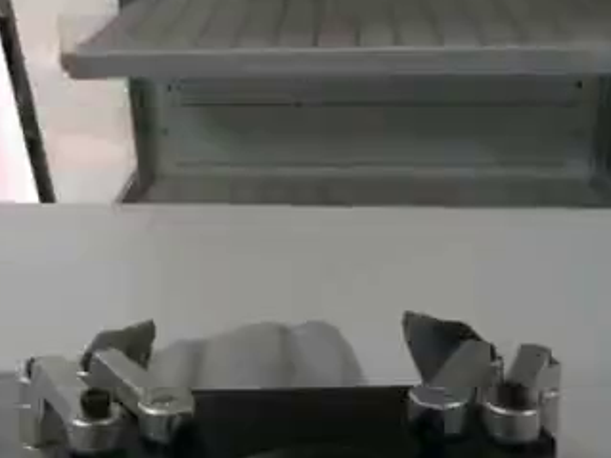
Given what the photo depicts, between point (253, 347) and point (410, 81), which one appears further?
point (410, 81)

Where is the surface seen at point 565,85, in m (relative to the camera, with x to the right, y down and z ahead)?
(0.477, -0.265, 1.182)

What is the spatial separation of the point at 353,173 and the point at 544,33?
0.516 m

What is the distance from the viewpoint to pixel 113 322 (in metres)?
0.281

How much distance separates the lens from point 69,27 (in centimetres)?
94.4

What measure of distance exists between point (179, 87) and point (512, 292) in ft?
3.424

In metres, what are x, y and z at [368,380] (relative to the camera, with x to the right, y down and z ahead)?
(0.024, 0.058, 0.251)

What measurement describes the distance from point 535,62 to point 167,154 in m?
0.757

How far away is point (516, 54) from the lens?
2.731ft

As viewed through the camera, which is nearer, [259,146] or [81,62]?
[81,62]

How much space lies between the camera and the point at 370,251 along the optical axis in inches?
12.85

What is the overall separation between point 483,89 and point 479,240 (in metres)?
0.939

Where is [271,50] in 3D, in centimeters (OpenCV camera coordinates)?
(-4.8, -24.1, 85.0)

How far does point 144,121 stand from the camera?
1261 millimetres

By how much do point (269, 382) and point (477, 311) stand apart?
100 mm

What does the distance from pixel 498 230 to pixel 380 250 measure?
67 millimetres

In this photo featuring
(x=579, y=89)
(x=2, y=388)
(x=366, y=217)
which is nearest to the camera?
(x=2, y=388)

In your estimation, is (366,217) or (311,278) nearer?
(311,278)

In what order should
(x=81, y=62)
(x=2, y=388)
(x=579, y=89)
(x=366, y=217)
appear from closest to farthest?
(x=2, y=388) → (x=366, y=217) → (x=81, y=62) → (x=579, y=89)

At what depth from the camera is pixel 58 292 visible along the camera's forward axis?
0.982ft

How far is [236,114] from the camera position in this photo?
4.122ft

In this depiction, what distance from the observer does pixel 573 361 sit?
26.0 cm

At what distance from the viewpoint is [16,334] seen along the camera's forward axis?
0.274 metres
